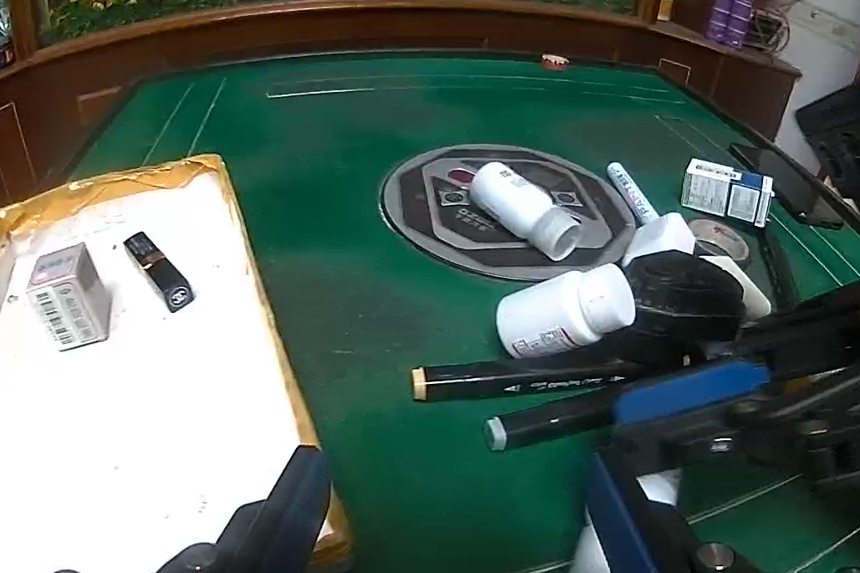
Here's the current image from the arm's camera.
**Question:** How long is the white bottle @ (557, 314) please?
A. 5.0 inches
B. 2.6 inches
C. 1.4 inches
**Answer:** B

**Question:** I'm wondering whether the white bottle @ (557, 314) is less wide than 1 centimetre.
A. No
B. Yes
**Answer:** A

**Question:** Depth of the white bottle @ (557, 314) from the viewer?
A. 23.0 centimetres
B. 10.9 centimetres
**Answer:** A

